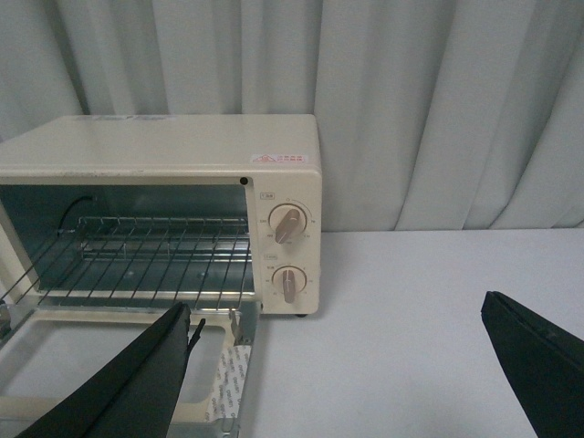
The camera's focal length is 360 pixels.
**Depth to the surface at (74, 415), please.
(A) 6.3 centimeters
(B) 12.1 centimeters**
A

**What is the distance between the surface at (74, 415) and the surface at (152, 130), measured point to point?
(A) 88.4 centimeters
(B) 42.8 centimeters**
B

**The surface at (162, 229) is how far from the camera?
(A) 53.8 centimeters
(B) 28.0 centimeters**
A

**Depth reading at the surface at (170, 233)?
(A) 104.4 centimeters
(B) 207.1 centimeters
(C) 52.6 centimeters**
C

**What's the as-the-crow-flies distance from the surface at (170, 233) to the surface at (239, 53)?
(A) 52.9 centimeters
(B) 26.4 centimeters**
B

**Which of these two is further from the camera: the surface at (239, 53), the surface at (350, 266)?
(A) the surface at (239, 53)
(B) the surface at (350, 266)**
B

